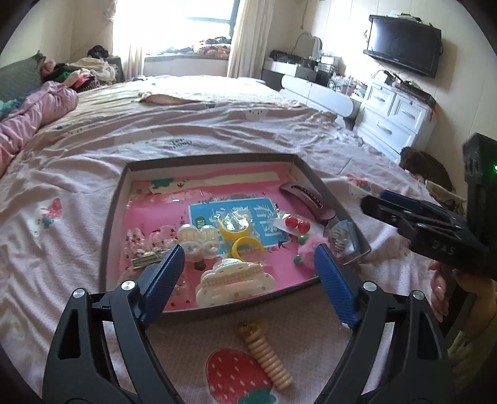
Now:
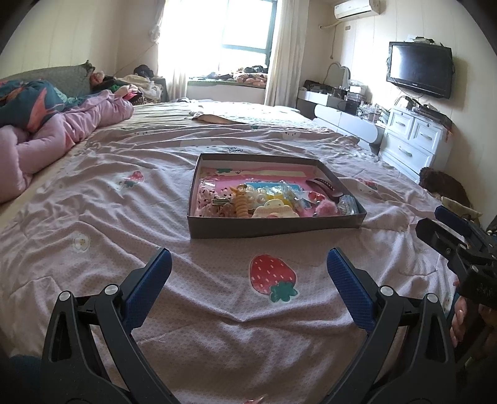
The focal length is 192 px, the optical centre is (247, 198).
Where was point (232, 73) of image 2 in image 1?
[192, 46]
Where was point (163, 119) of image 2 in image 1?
[109, 105]
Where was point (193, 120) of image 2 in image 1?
[140, 102]
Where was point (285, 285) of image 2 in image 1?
[259, 393]
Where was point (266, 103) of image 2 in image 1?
[228, 75]
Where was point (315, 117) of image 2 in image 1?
[282, 88]
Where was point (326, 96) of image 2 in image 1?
[295, 67]
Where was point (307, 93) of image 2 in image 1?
[273, 64]
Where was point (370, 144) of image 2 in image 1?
[344, 118]
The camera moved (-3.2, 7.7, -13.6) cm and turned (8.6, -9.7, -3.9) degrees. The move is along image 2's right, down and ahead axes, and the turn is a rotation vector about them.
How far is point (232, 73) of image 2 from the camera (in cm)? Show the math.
Same point in image 1: (192, 46)
Lens distortion: too large to triangulate
Depth by eye ≈ 262.2 cm
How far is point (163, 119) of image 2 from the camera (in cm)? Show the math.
Same point in image 1: (109, 105)
Lens distortion: too large to triangulate
Depth by eye ≈ 93.8 cm
